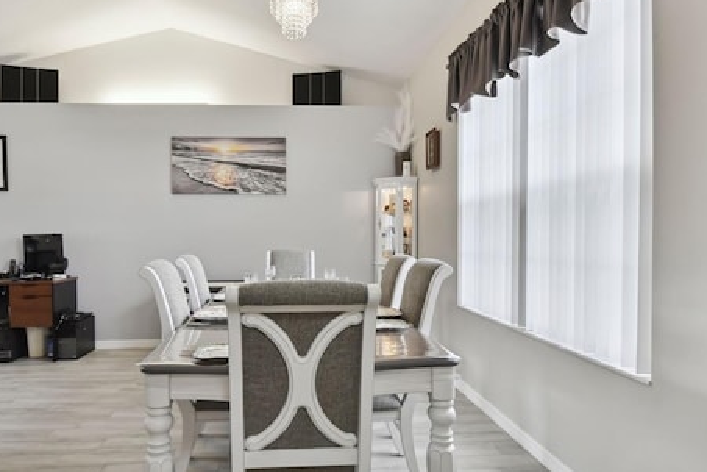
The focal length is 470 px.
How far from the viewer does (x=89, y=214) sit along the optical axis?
16.3 ft

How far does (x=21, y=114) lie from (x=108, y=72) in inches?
40.5

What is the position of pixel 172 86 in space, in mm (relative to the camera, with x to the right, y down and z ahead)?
(-2079, -1709, 5235)

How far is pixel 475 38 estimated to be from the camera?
3.17m

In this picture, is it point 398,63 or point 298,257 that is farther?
point 398,63

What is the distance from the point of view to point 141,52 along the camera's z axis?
204 inches

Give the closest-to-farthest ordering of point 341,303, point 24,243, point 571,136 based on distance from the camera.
1. point 341,303
2. point 571,136
3. point 24,243

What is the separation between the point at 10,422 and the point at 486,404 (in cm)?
314

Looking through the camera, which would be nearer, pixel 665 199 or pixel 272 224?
pixel 665 199

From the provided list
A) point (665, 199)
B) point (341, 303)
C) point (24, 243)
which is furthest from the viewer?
point (24, 243)

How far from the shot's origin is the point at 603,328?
2.08 m

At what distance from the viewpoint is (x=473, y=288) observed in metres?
3.59

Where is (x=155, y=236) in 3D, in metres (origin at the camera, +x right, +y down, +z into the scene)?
(-2.19, 0.01, 5.07)

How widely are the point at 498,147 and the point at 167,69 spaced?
12.9ft

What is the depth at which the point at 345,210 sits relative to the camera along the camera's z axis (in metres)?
5.35

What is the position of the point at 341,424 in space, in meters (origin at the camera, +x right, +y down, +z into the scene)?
(-0.04, 0.58, 1.47)

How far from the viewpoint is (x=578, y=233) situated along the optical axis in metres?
2.25

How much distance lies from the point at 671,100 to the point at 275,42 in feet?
13.3

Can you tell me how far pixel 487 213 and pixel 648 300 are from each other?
152 cm

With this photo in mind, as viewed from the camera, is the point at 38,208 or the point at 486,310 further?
the point at 38,208

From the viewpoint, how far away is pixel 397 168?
521 cm

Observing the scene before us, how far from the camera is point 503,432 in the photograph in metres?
2.98

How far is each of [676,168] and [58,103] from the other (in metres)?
5.49
